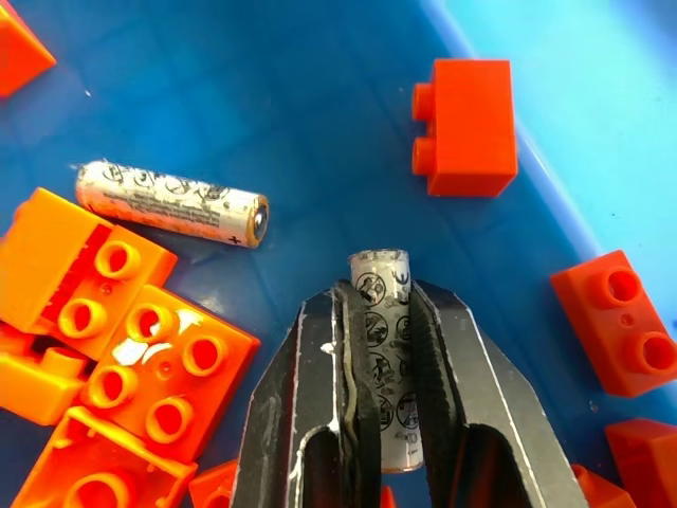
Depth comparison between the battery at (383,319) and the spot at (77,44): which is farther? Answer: spot at (77,44)
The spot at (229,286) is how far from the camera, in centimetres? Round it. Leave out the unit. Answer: 11
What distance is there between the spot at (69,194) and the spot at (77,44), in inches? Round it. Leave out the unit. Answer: 2
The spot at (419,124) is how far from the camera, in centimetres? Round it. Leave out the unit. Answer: 12
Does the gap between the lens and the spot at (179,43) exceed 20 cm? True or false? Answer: false
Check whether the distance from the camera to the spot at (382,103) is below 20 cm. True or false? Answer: true
